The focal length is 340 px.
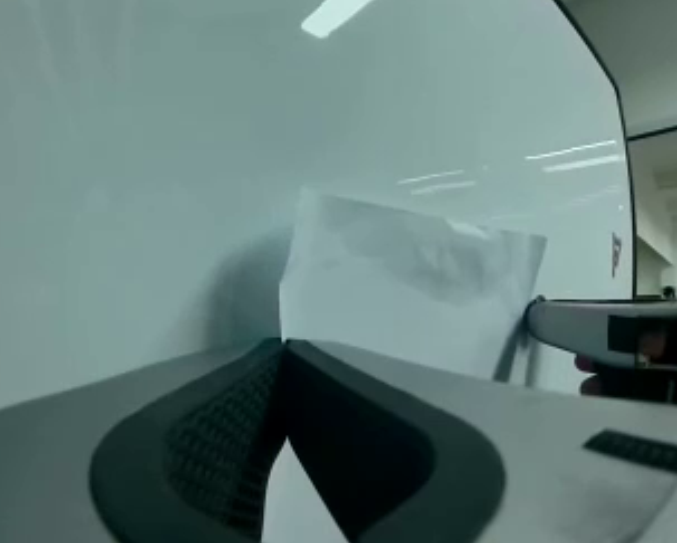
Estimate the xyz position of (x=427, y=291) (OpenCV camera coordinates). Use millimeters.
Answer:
(45, 11, 174)

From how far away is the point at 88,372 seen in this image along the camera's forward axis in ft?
0.287

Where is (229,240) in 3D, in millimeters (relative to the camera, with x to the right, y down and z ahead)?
(-36, -10, 109)

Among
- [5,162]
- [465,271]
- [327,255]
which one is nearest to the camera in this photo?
[5,162]

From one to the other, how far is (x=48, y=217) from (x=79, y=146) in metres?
0.023

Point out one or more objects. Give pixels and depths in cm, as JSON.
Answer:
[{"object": "paper", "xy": [412, 273], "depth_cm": 16.7}]

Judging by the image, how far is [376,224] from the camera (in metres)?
0.151

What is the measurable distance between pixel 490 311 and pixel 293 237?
13.8cm

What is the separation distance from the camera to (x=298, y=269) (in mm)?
136

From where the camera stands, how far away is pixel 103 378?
0.090 m

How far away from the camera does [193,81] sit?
0.094 metres

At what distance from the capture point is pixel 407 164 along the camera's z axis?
0.154 meters

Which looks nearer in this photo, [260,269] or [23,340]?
[23,340]

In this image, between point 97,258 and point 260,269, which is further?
point 260,269

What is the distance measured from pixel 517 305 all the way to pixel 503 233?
0.052m

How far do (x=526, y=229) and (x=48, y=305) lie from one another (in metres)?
0.264

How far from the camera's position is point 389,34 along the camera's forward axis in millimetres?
144

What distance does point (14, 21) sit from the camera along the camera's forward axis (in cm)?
5.5
